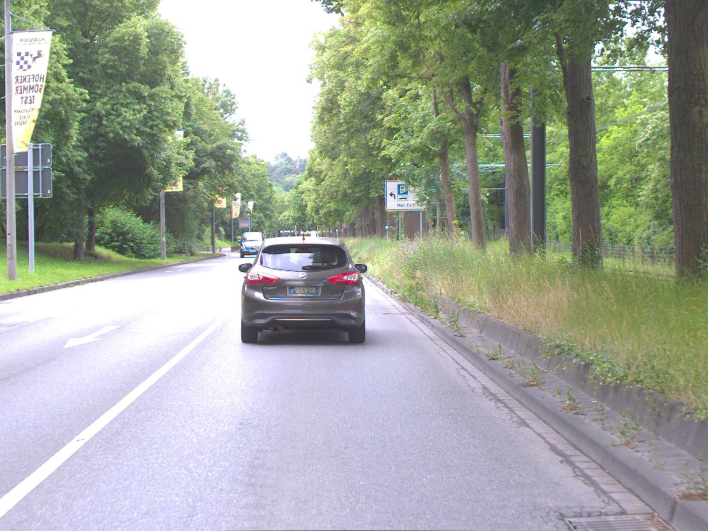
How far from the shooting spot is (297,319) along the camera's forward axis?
20372mm

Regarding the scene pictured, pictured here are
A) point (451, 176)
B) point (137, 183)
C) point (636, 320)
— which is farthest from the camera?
point (137, 183)

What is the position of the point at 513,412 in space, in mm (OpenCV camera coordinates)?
(1404, 1289, 13389)

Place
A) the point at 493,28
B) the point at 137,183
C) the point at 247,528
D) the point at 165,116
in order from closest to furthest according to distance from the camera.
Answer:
the point at 247,528
the point at 493,28
the point at 165,116
the point at 137,183

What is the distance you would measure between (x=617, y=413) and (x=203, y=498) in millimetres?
3913

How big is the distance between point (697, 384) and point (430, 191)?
52.3 metres

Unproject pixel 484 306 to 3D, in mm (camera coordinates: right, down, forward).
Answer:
(2064, 648, 24077)

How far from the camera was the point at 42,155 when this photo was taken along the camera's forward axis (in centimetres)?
5128

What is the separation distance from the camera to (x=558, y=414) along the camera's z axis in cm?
1228

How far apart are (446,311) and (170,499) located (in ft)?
58.8

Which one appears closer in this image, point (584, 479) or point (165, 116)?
point (584, 479)

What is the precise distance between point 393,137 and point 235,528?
54.0 m

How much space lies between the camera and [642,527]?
8.23 m

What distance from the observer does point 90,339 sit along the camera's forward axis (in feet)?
74.6

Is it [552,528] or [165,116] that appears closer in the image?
[552,528]

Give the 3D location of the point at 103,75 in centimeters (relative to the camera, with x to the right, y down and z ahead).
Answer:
(-1143, -859, 6894)

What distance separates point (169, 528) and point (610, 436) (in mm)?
3903

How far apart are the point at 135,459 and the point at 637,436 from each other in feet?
11.2

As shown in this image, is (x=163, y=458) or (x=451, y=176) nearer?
(x=163, y=458)

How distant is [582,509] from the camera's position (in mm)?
8708

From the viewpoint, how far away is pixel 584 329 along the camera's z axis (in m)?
14.0

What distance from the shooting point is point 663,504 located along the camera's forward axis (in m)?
8.45

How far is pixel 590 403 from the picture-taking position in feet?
41.7
